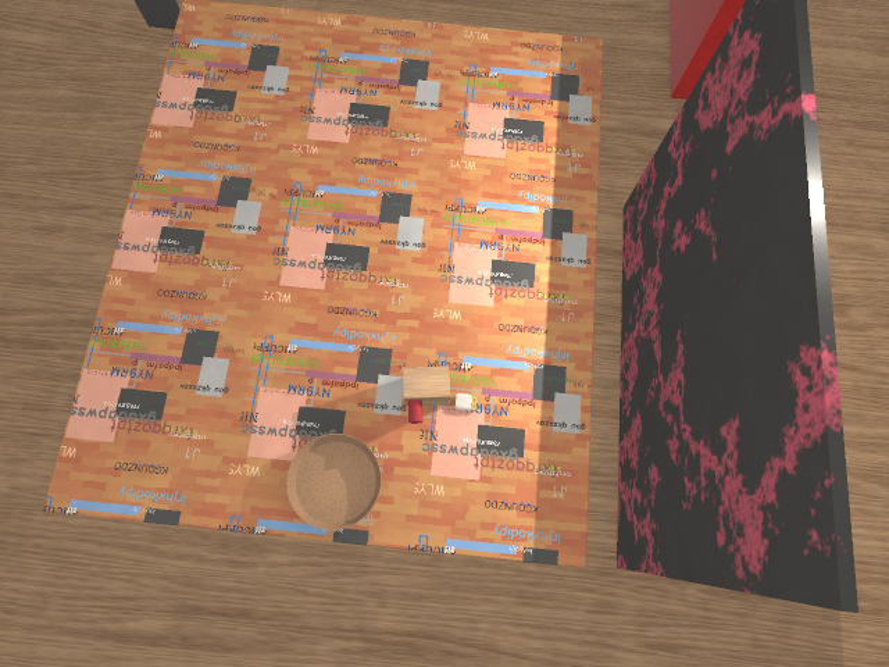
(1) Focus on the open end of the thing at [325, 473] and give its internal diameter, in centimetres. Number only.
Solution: 14.6
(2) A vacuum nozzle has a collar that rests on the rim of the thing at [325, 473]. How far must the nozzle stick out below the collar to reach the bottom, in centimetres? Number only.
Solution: 2.2
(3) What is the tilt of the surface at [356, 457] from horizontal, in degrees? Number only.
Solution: 1
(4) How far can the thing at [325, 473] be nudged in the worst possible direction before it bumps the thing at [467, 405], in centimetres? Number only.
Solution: 15.2
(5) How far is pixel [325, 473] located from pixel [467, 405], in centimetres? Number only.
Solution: 25.4
